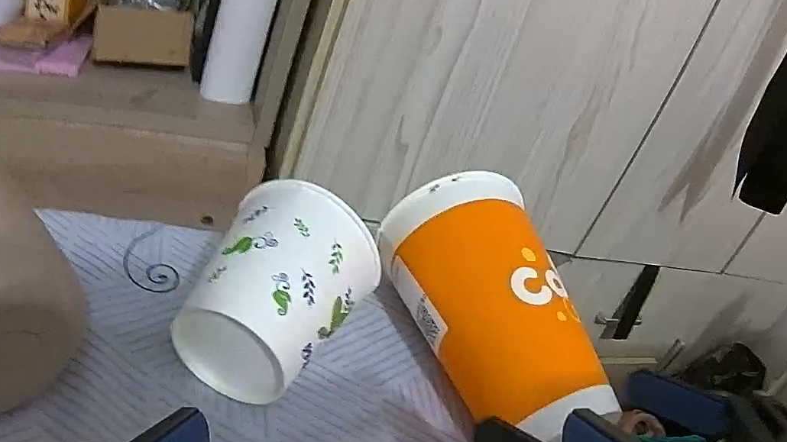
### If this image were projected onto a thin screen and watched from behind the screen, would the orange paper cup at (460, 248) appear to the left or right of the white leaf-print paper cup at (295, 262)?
left

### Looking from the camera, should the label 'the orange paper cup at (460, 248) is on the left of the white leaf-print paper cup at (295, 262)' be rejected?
yes

